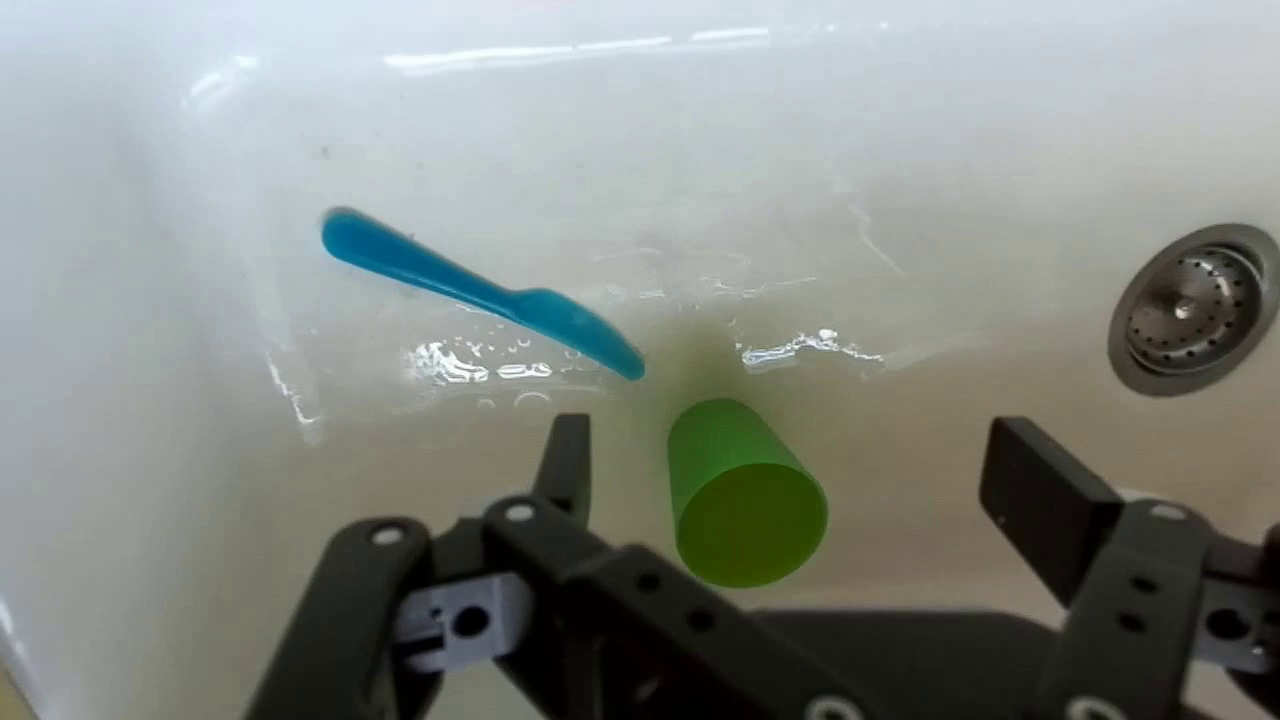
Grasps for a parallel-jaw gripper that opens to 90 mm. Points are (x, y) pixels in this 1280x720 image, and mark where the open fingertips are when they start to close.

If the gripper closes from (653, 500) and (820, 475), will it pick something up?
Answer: Yes

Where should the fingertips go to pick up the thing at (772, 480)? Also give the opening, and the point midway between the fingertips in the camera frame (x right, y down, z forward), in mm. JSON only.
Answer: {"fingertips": [[658, 519], [820, 456]], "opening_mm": 90, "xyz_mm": [48, 65, 380]}

